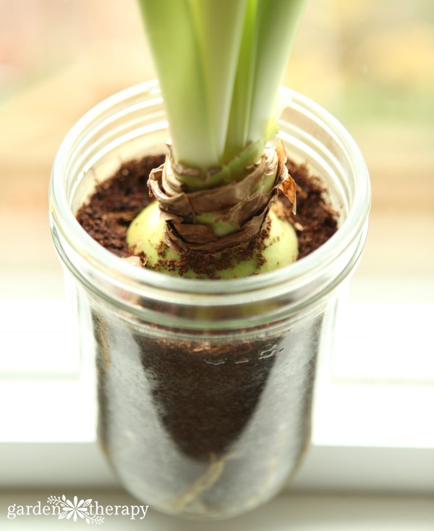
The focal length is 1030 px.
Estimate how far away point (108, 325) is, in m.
0.32
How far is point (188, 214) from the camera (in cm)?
29.7
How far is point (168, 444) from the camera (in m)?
0.35
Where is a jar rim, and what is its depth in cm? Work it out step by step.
Pixel: (204, 286)
Edge pixels: (52, 216), (364, 225)
Size in pixels = sqrt((364 - 52)^2 + (225 - 216)^2) = 312 px
Physical size ≈ 9.0 cm
Distance = focal length * physical size / size in pixels = 1030 * 9.0 / 312 = 29.7 cm
